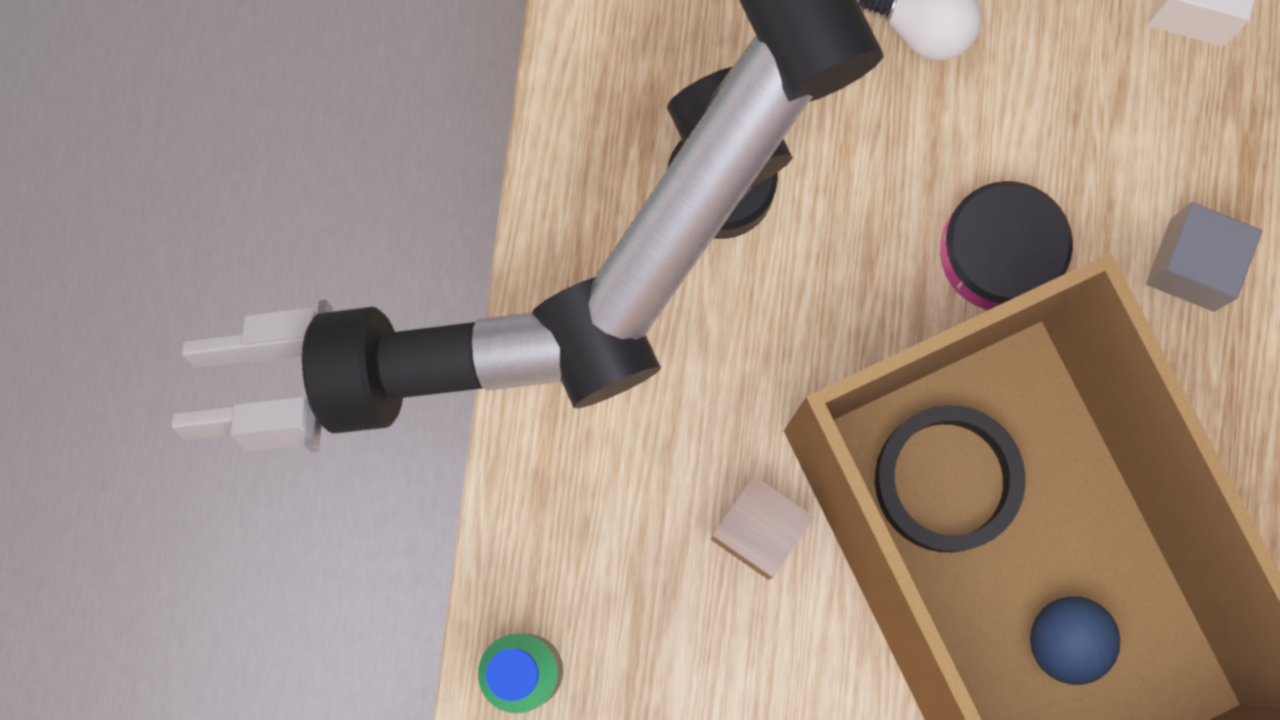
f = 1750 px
Of the block near (762,528) and the point at (11,599), which one is farther from the camera?
The point at (11,599)

I want to know how far the bottle near (520,672) is from the camera.
Roughly 102.2 centimeters

The point at (239,290) and the point at (1021,718): which is further from the camera?
The point at (239,290)

what is distance of the ball near (1075,640) to the camera
Roughly 110.4 centimeters

Distance of the point at (798,605) from camera < 160 centimeters?
Yes

depth from camera for the point at (932,477)
Roughly 117.7 centimeters

